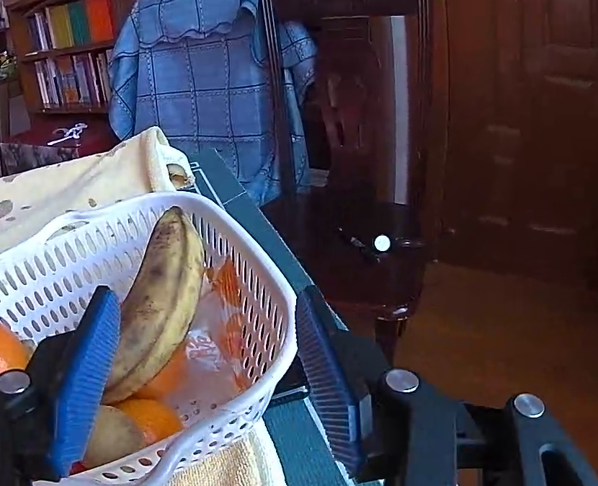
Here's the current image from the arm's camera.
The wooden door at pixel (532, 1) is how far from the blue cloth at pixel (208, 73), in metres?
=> 0.955 metres
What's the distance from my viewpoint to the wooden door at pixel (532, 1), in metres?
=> 0.995 metres
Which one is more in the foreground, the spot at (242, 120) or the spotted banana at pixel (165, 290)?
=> The spotted banana at pixel (165, 290)
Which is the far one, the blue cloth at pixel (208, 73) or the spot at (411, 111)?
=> The spot at (411, 111)
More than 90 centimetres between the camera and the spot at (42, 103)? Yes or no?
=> Yes
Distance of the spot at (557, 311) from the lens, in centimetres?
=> 125.7 centimetres
